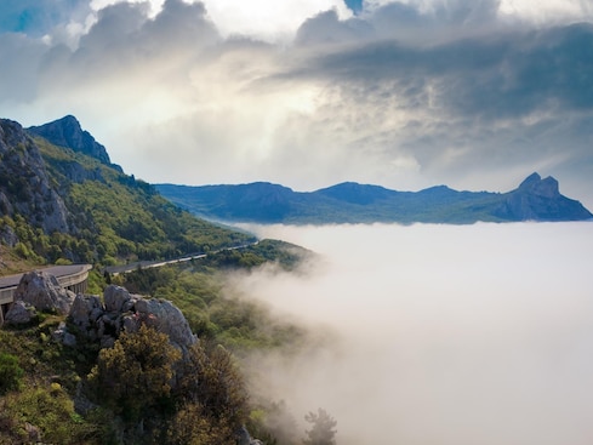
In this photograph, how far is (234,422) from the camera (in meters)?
52.5

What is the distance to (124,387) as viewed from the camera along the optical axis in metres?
44.0

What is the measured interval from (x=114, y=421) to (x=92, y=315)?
55.2 feet

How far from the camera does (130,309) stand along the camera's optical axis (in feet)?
192

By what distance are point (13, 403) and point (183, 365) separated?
67.3ft

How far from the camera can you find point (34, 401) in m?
38.6

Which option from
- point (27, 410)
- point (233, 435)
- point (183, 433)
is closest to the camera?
point (27, 410)

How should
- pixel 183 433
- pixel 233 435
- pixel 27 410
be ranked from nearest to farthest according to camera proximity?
pixel 27 410 < pixel 183 433 < pixel 233 435

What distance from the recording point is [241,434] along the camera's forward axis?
55.9 m

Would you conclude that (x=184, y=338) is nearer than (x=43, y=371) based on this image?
No

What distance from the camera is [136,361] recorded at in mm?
45285

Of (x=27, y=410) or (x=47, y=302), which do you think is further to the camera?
(x=47, y=302)

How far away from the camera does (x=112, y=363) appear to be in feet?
144

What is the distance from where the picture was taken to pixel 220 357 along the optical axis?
56.6 meters

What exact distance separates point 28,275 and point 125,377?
24.0 meters

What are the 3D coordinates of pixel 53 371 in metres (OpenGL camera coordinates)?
(-24.40, -14.95, -44.98)

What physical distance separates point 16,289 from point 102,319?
12.1m

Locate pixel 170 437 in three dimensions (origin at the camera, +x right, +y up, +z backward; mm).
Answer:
(-12551, -21197, -44267)

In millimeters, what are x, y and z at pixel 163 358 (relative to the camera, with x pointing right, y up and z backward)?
(-14263, -14424, -47589)

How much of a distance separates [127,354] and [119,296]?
15.1 m

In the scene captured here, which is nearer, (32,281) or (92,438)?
(92,438)

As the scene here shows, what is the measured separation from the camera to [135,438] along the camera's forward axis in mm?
43406

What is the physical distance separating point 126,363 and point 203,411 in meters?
11.2
